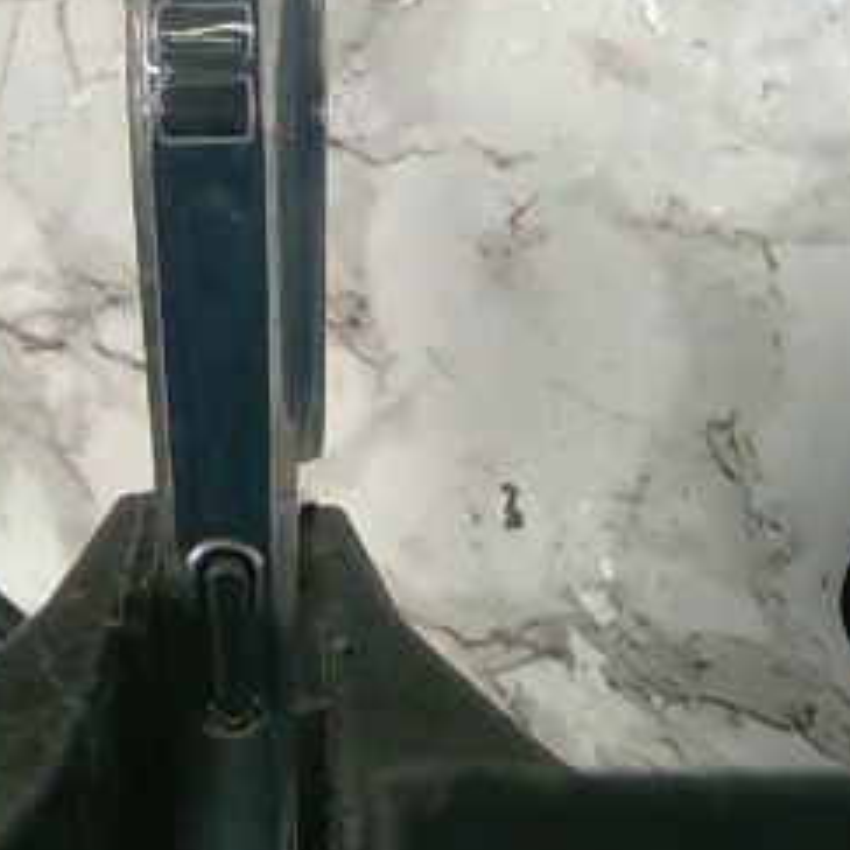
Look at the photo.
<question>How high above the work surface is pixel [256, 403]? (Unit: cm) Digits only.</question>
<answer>17.1</answer>
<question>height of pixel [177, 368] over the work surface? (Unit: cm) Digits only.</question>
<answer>17.6</answer>
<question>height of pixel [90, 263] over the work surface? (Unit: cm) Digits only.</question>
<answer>0.0</answer>
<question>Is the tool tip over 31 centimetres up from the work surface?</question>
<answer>No</answer>
